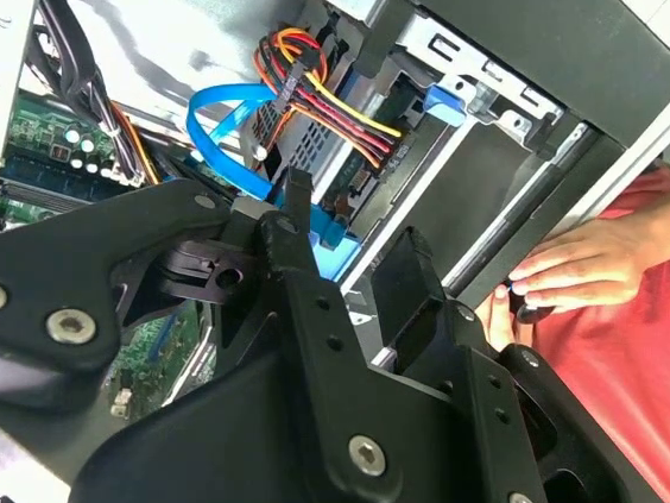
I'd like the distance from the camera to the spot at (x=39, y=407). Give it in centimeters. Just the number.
6.3
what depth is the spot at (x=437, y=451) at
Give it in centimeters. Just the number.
8.1
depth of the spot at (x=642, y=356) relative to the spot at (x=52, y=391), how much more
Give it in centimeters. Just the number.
54.1
